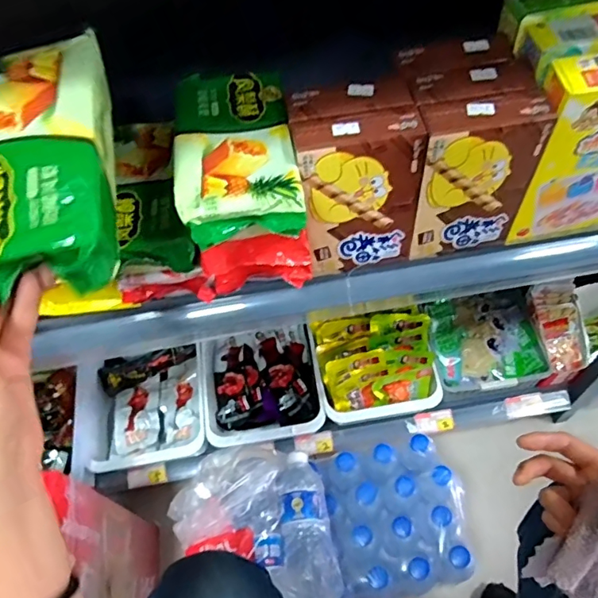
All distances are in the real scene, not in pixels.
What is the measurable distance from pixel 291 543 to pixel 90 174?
21.19 inches

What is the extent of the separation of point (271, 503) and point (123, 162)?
0.477m

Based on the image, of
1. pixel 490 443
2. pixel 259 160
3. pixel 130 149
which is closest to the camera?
pixel 259 160

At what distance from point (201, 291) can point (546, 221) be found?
35.8 centimetres

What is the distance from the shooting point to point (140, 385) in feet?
3.179

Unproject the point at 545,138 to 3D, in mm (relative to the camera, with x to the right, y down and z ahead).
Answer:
(205, -127, 423)

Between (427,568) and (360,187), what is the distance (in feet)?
1.759

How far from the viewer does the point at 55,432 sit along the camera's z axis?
878 mm

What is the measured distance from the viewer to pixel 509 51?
0.467m

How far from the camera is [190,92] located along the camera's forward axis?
1.588 ft

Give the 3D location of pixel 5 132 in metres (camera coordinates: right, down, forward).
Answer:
(-0.181, -0.099, 0.342)

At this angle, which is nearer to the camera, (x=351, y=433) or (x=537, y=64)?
(x=537, y=64)

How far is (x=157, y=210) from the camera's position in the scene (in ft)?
1.563

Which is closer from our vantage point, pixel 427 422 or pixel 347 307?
pixel 347 307

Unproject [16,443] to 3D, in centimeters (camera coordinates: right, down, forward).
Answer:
(-16.4, 8.7, 29.1)

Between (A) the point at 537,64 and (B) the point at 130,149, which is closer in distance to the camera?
(A) the point at 537,64

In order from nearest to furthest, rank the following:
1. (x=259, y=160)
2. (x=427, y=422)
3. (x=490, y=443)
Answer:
(x=259, y=160) → (x=427, y=422) → (x=490, y=443)

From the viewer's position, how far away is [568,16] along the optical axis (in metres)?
0.451

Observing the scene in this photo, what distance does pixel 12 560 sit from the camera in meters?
0.275

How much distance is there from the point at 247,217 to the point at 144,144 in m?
0.189

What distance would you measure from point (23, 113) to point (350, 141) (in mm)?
224

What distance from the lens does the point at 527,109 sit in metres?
0.413

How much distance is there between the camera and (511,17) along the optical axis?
46.2cm
